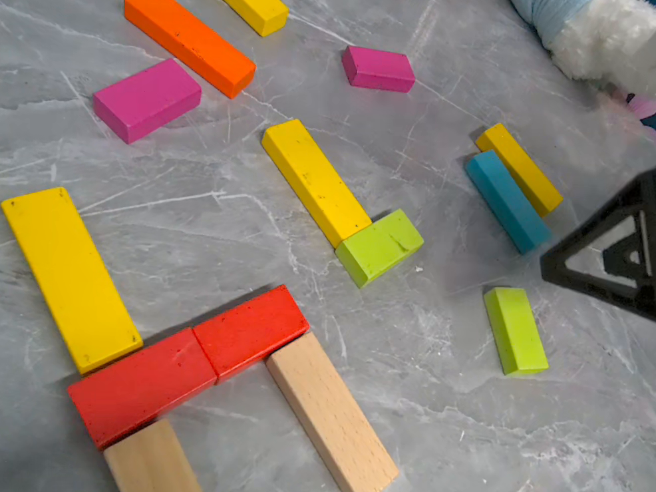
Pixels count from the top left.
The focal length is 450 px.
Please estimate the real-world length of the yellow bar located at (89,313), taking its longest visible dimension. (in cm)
Approx. 9.1 centimeters.
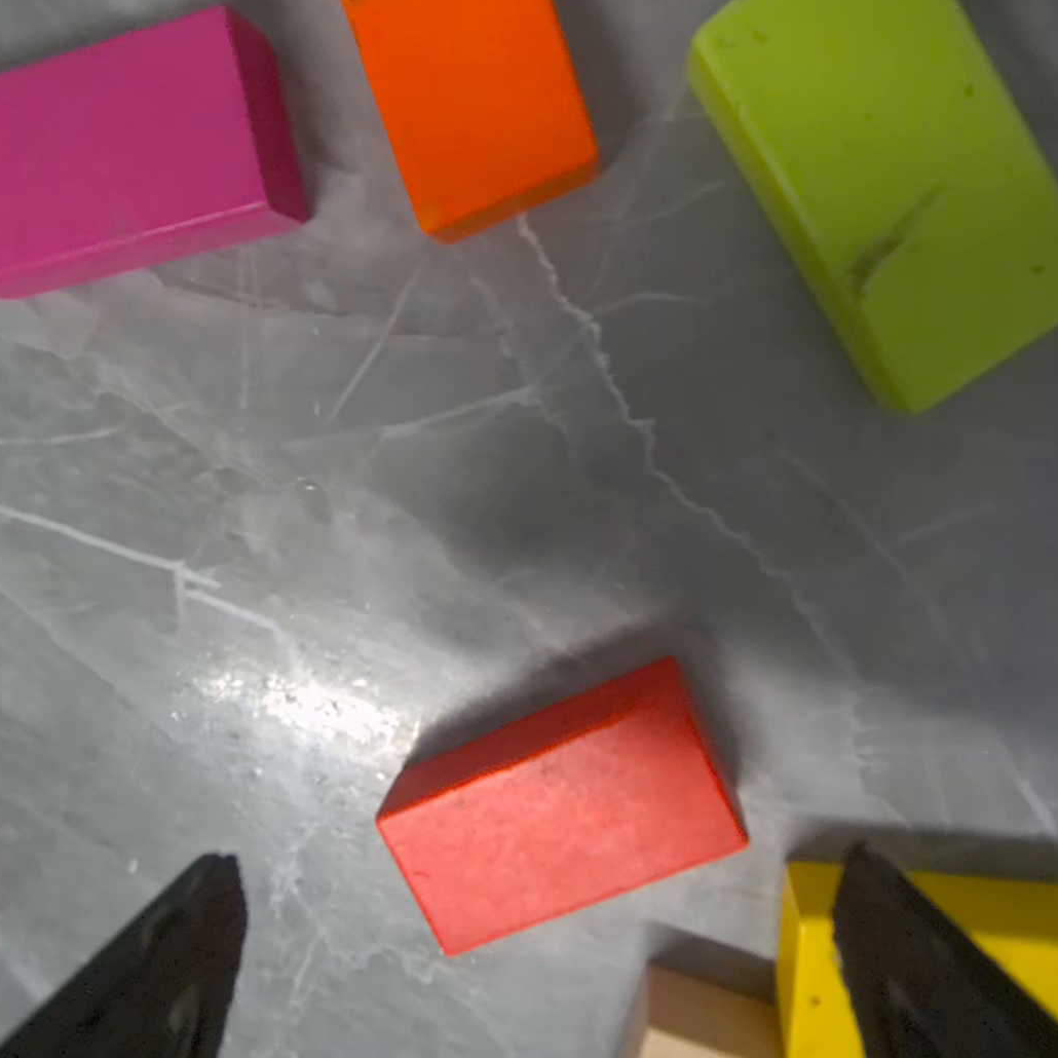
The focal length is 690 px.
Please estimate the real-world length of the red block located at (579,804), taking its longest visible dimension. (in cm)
Approx. 5.9 centimeters.
